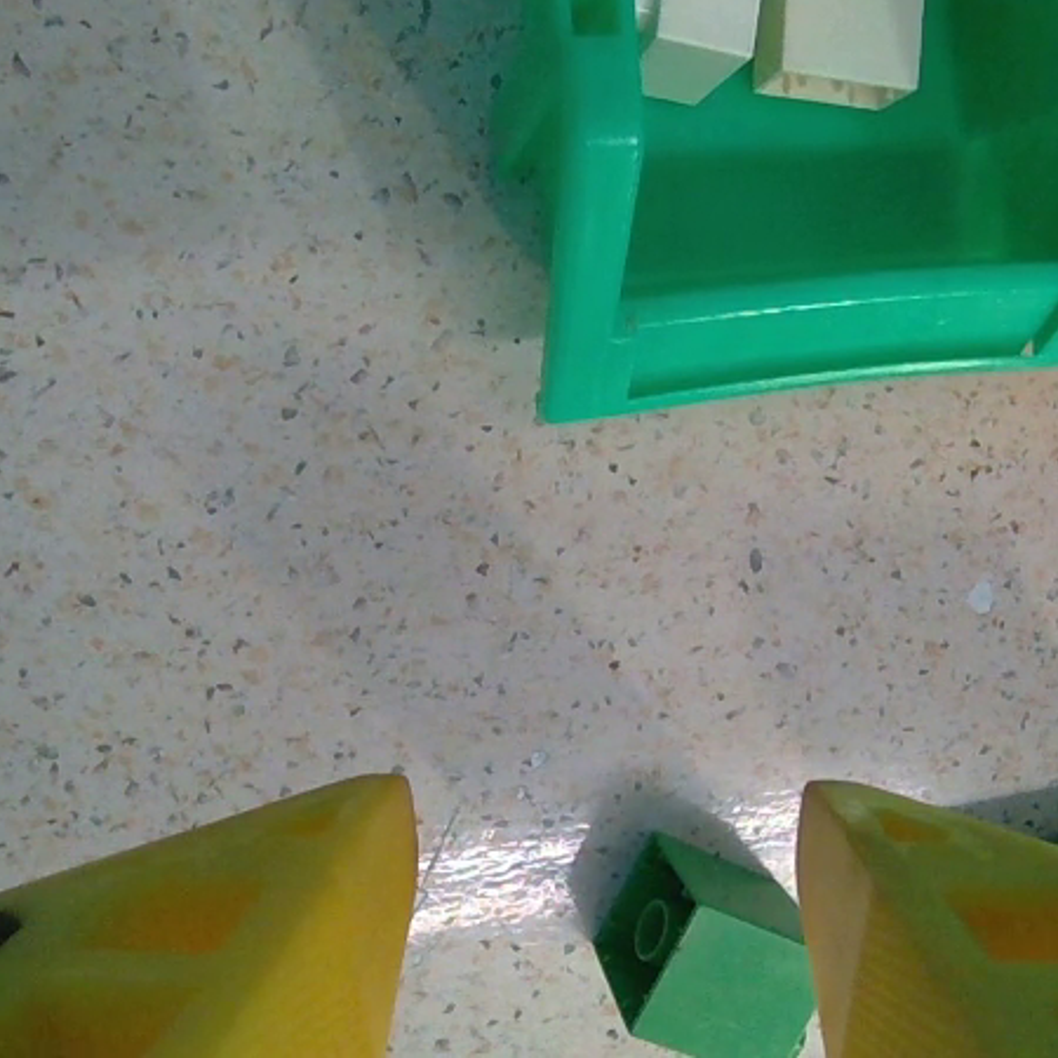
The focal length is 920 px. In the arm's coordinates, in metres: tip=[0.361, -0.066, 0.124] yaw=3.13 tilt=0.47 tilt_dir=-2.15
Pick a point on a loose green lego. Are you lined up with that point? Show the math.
Loose green lego: pixel (706, 969)
Where the gripper would land: (471, 607)
Gap right in the picture: about 0.045 m
Gap up in the picture: about -0.072 m
Picture right, in the arm's axes = (cos(yaw), sin(yaw)) = (cos(3.13), sin(3.13)) = (-1.000, 0.012)
Picture up, in the arm's axes = (-sin(yaw), cos(yaw)) = (-0.012, -1.000)
Move = gap right * picture right + gap up * picture up = 0.045 * (-1.000, 0.012) + (-0.072) * (-0.012, -1.000) = (-0.044, 0.073) m
New position = tip + move = (0.361, -0.066) + (-0.044, 0.073) = (0.317, 0.007) m
Distance to move = sqrt((-0.044)^2 + 0.073^2) = 0.085 m
Lined up (within 0.02 m)? 0.085 >= 0.02, so no
